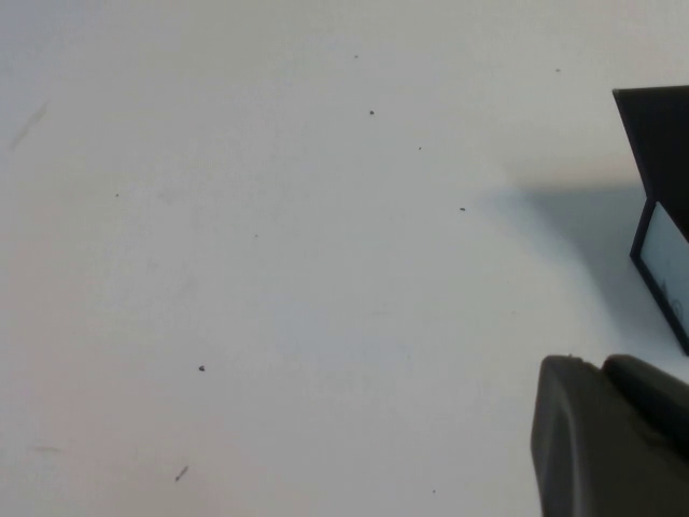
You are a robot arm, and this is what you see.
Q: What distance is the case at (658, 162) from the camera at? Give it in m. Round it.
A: 0.29
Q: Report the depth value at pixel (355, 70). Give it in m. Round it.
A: 0.48
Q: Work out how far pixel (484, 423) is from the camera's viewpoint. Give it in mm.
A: 258
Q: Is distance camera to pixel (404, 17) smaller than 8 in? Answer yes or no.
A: No.
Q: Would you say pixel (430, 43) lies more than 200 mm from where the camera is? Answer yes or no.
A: Yes.
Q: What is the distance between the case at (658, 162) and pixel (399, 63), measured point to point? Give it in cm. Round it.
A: 24
